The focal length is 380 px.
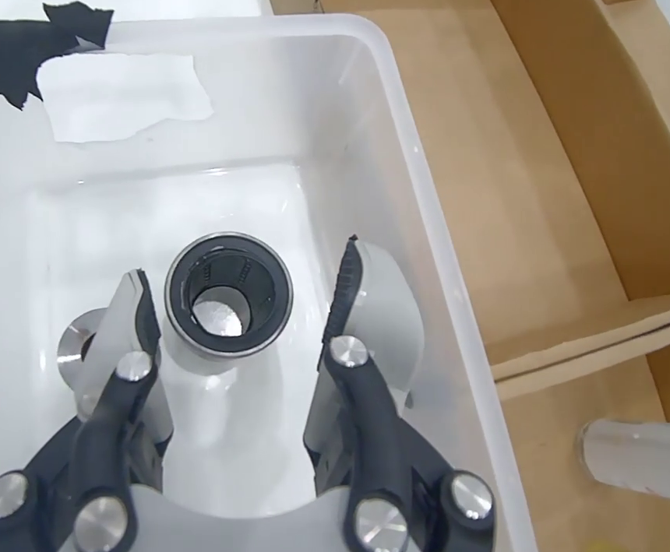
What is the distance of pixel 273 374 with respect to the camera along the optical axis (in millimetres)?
211

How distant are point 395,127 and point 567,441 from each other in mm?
232

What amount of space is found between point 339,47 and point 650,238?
0.256m

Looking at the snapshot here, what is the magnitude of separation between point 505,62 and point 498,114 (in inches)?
2.28

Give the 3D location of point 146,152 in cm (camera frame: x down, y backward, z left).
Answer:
(-7.1, -19.4, 10.7)

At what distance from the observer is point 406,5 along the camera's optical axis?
314 mm

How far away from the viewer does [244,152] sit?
0.731 ft

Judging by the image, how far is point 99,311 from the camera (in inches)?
5.64

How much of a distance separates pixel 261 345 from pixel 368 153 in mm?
101

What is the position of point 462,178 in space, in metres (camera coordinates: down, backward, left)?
(-0.069, -0.284, -0.088)

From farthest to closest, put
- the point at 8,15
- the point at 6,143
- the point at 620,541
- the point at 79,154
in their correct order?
the point at 620,541 > the point at 8,15 > the point at 79,154 > the point at 6,143

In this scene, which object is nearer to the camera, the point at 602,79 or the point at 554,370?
the point at 554,370

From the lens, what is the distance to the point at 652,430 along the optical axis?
229 mm

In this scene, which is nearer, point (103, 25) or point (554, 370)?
point (103, 25)

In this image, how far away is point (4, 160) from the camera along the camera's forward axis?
16.1 centimetres

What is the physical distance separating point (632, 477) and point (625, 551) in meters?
0.051

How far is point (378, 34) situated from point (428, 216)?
0.273 ft

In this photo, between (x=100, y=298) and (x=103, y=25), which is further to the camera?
(x=100, y=298)

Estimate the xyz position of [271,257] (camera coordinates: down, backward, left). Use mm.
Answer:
(-7, -151, 27)

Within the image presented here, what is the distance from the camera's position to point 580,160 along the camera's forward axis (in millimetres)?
315

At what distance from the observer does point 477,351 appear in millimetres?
143

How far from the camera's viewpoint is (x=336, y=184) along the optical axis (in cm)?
21.6

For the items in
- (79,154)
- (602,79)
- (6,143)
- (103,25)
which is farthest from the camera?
(602,79)
